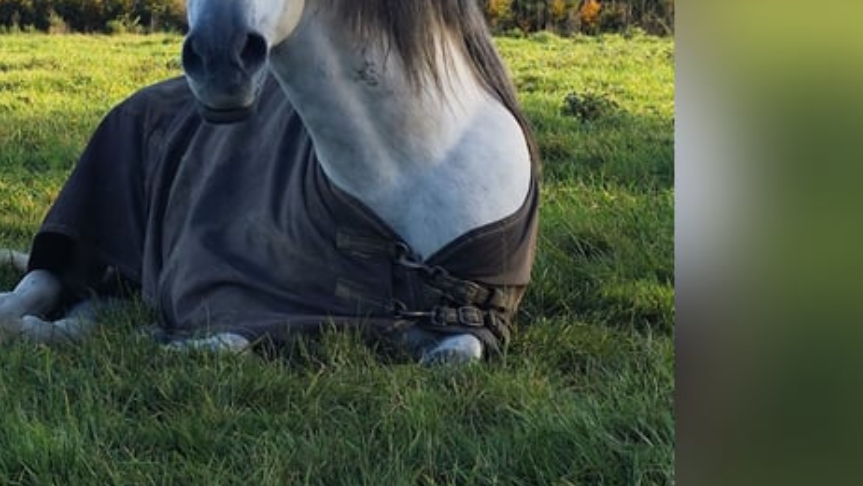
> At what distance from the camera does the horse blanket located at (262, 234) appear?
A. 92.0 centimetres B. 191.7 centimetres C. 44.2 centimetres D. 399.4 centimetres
D. 399.4 centimetres
